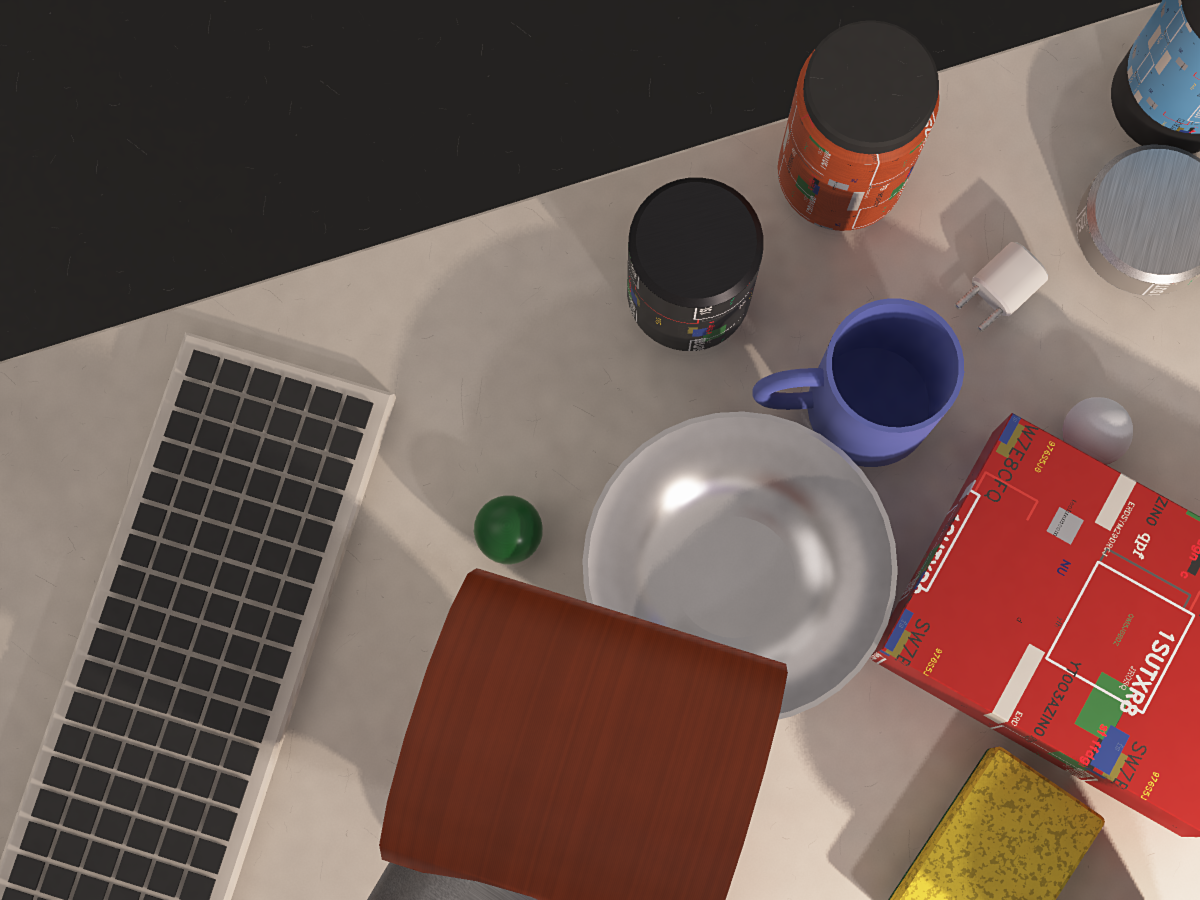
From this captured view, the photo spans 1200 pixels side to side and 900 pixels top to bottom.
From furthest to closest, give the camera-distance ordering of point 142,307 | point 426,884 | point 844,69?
point 142,307
point 844,69
point 426,884

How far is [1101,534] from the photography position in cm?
109.4

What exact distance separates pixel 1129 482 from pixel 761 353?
0.226m

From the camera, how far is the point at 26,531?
115.8cm

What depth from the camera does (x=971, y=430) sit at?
3.825ft

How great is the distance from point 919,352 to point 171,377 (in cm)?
43.7

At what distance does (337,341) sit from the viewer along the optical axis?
1178mm

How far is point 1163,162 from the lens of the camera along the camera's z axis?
1.159m

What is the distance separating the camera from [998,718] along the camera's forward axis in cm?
108.3

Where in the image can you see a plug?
(1006, 282)

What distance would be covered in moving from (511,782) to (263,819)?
60.0 centimetres

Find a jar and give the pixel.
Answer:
(857, 124)

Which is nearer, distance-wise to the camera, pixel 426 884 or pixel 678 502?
pixel 426 884

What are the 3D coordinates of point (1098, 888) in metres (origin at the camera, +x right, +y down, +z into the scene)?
(0.282, 0.248, 1.117)

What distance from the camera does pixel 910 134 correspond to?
1.045m

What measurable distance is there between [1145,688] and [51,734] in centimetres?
61.3

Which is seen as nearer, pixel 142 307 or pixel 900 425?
pixel 900 425

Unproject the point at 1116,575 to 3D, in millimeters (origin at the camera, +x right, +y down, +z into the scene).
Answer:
(285, 69, 1089)

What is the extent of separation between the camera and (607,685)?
0.572 metres
